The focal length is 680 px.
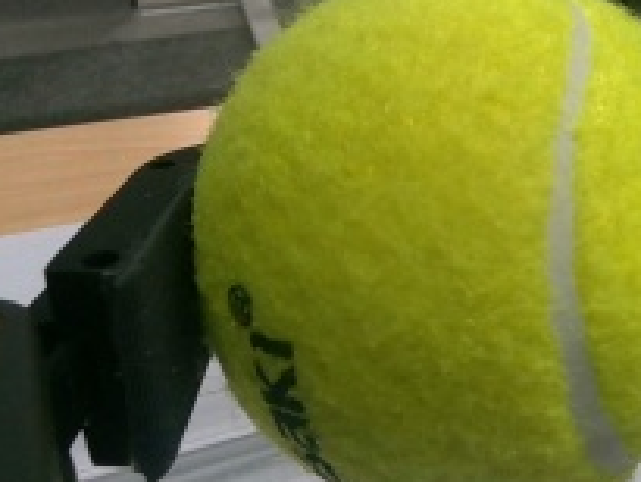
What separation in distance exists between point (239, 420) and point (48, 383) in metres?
0.196

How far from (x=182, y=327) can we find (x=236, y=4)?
73.12 inches

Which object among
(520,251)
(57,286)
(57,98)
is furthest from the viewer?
(57,98)

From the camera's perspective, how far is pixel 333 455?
61mm

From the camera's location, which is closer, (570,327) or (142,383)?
(570,327)

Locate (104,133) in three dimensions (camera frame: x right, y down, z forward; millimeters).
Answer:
(-124, -63, 418)

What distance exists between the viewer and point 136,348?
0.254ft

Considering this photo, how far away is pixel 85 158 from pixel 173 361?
34.4cm

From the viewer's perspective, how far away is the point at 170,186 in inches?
3.72

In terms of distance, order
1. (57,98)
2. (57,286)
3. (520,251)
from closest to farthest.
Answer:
(520,251) → (57,286) → (57,98)

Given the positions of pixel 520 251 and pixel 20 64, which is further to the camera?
pixel 20 64

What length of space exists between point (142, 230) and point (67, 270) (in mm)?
10

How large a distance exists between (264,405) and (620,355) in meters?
0.032

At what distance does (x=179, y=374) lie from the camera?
0.286 feet

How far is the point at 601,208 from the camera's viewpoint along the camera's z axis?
1.95 inches

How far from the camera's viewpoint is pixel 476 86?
0.169ft

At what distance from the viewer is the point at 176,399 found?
86mm

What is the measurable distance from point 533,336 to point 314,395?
19 millimetres

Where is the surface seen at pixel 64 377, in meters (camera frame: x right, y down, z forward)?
(-0.027, 0.015, 0.077)

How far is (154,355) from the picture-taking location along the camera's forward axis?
8.0cm

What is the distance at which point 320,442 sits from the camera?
6.0 cm

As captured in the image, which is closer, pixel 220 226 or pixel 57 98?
pixel 220 226

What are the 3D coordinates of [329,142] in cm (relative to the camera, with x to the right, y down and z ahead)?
(0.1, -0.8, 5.4)
